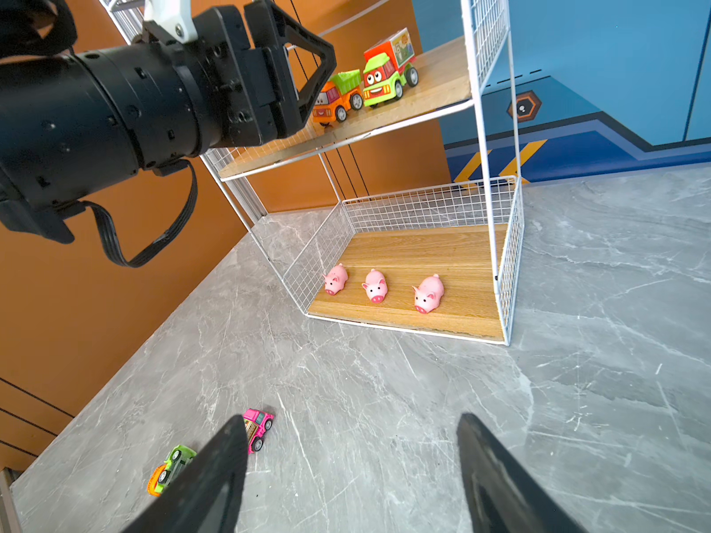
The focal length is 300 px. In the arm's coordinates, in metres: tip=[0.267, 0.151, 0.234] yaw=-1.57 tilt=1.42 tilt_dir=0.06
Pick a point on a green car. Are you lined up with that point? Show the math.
Green car: at (165, 469)
Going straight down, the gripper lands: below the picture
Error right in the picture ~ -0.325 m
Error up in the picture ~ 0.106 m
Picture right, in the arm's axes = (cos(yaw), sin(yaw)) = (cos(-1.57), sin(-1.57)) = (0.001, -1.000)
Picture up, in the arm's axes = (-sin(yaw), cos(yaw)) = (1.000, 0.001)
Move = error right * picture right + error up * picture up = -0.325 * (0.001, -1.000) + 0.106 * (1.000, 0.001) = (0.106, 0.325) m
Target = tip + move = (0.267, 0.151) + (0.106, 0.325) = (0.373, 0.476) m
Distance to move = sqrt(0.106**2 + 0.325**2) = 0.342 m
Lined up (within 0.02 m)? 0.342 >= 0.02, so no
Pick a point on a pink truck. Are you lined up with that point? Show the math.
Pink truck: at (257, 419)
Going straight down, the gripper lands: below the picture
Error right in the picture ~ -0.208 m
Error up in the picture ~ 0.140 m
Picture right, in the arm's axes = (cos(yaw), sin(yaw)) = (cos(-1.57), sin(-1.57)) = (0.001, -1.000)
Picture up, in the arm's axes = (-sin(yaw), cos(yaw)) = (1.000, 0.001)
Move = error right * picture right + error up * picture up = -0.208 * (0.001, -1.000) + 0.140 * (1.000, 0.001) = (0.140, 0.208) m
Target = tip + move = (0.267, 0.151) + (0.140, 0.208) = (0.407, 0.359) m
Distance to move = sqrt(0.140**2 + 0.208**2) = 0.251 m
Lined up (within 0.02 m)? 0.251 >= 0.02, so no
